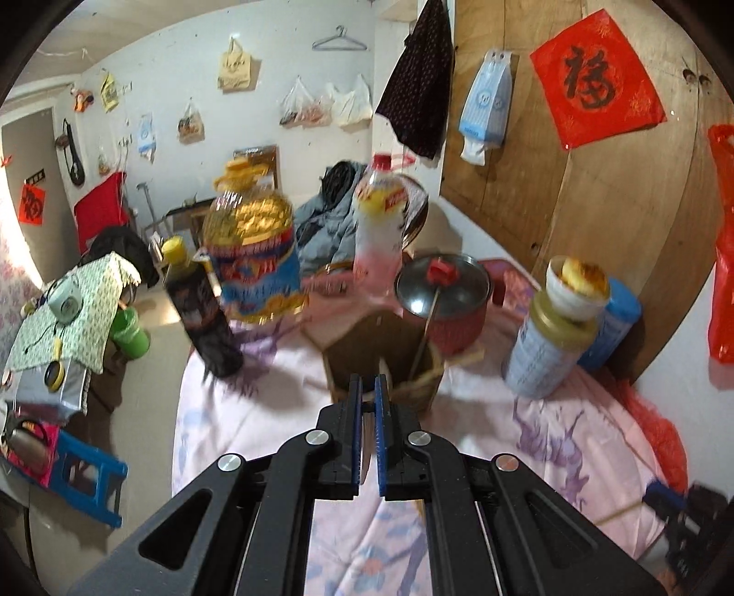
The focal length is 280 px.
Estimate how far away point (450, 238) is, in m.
1.208
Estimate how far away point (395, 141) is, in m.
1.729
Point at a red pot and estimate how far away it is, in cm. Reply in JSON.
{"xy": [459, 313], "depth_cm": 42.1}
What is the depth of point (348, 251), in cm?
101.4
